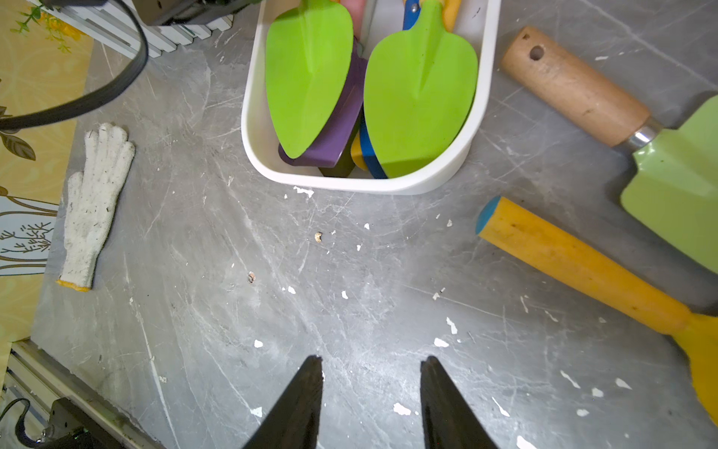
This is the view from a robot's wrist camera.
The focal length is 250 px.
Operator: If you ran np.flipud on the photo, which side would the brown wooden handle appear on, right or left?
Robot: right
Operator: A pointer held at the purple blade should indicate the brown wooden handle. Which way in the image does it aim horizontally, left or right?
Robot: right
